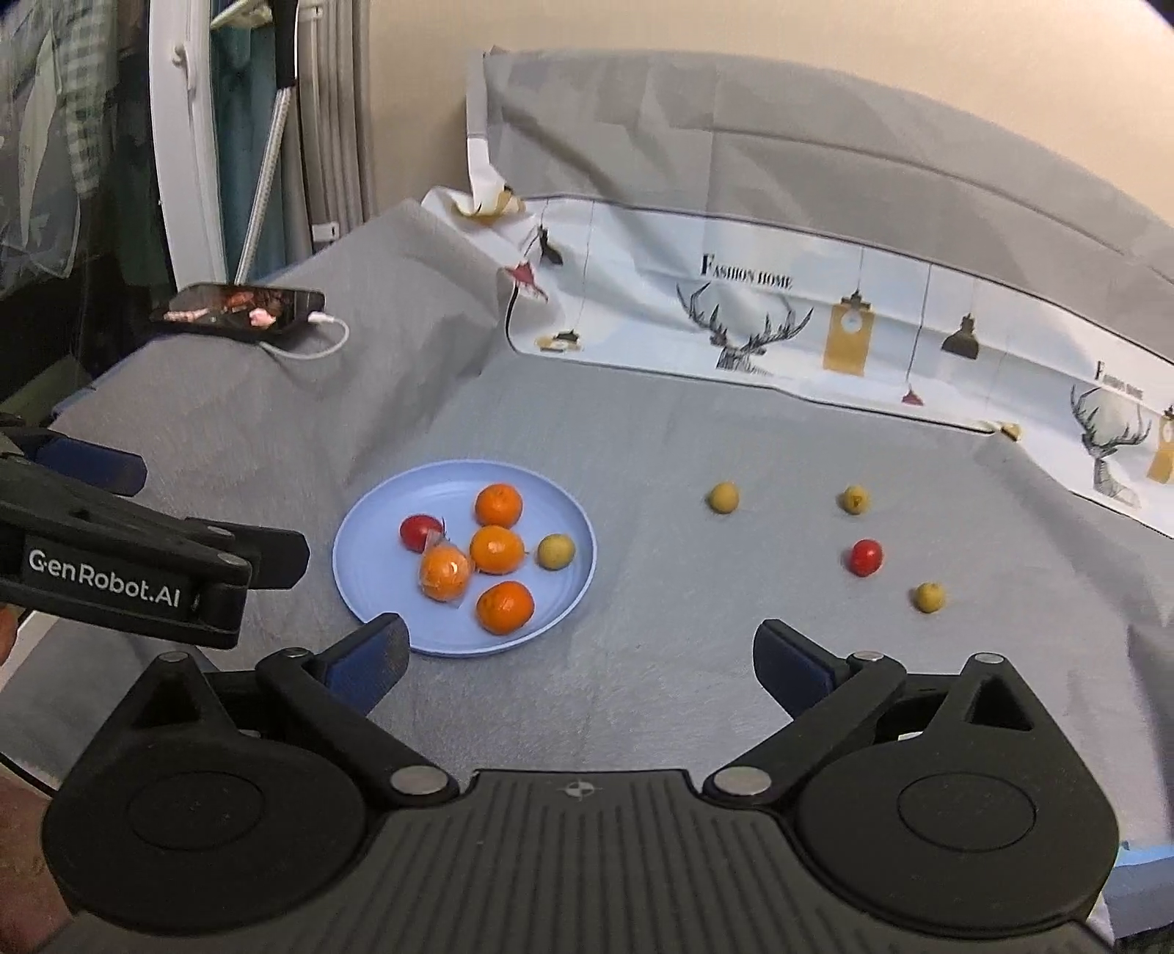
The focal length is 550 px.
> Suppose this picture is shown in an ordinary, unmirrored preview. Does the tan round fruit near 556,551 appear on the left or right side of the phone near 246,312?
right
> Suppose a detector swapped the horizontal pixel positions of the phone near 246,312 and the tan round fruit near 556,551, with x growing rightward. Would the x-value it gives the tan round fruit near 556,551 be too small or too large?
too small
> Discarding the one that sits lower in the picture, which of the phone near 246,312 or the tan round fruit near 556,551 is kept?
the phone
